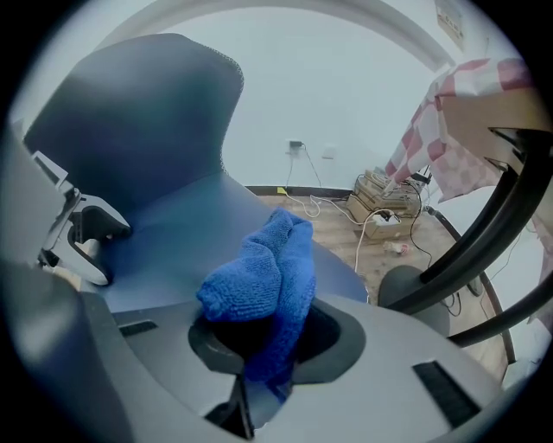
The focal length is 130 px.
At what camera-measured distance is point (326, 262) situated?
0.149 metres

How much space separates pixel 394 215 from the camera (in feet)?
2.314

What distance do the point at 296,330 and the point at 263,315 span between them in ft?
0.078

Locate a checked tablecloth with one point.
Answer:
[426,130]

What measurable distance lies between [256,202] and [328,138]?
0.842 metres

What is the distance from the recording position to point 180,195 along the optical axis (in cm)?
23.6

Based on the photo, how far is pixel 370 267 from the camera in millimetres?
600

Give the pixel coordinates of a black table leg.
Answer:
(485, 250)

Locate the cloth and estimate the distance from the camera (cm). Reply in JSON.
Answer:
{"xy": [264, 268], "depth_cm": 8.3}

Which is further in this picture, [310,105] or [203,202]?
[310,105]

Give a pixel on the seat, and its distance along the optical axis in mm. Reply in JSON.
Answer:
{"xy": [181, 234], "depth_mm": 163}

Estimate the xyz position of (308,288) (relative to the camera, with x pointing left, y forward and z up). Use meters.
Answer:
(-0.019, 0.079, -0.045)

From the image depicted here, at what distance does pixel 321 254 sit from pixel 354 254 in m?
0.645

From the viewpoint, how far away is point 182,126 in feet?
0.606

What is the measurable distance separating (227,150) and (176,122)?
71.8 cm

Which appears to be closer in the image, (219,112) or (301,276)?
(301,276)

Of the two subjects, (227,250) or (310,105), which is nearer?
(227,250)

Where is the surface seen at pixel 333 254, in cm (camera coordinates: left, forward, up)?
(-7.1, 16.2, -4.5)

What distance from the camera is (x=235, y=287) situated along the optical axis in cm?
6.5

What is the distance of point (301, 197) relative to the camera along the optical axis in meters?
1.064

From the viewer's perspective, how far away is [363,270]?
59.1 centimetres
